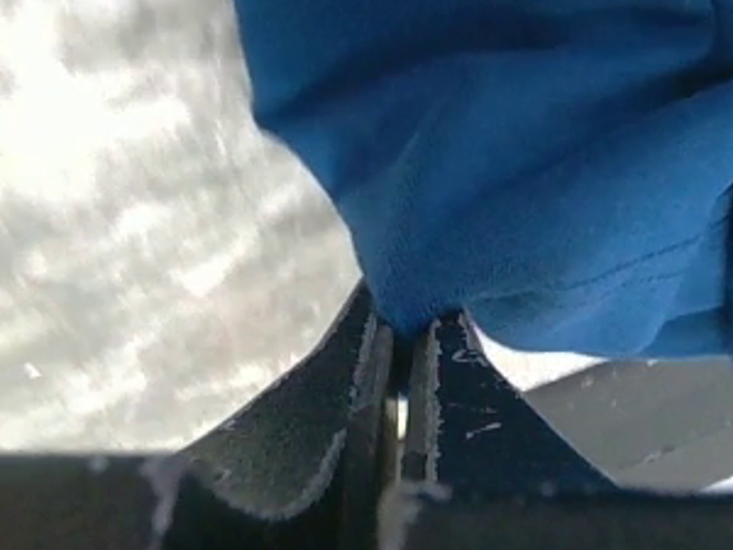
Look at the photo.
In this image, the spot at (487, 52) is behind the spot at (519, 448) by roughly 9.1 centimetres.
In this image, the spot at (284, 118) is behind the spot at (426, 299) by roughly 4.5 centimetres.
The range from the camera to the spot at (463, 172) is 15.4 centimetres.
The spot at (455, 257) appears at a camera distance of 14.1 centimetres.
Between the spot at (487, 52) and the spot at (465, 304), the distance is 5.8 centimetres.
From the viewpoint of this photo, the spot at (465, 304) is 14.0 centimetres away.
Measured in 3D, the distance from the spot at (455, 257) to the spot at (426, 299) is 1.2 centimetres.
